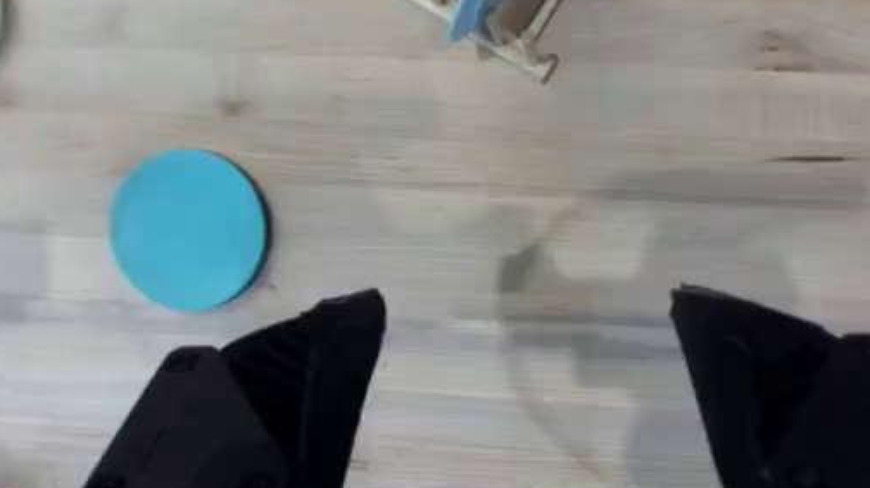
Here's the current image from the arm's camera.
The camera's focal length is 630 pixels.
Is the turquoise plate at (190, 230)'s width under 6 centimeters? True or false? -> False.
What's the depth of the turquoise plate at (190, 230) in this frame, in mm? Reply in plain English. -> From the viewpoint of this photo, the turquoise plate at (190, 230) is 452 millimeters away.
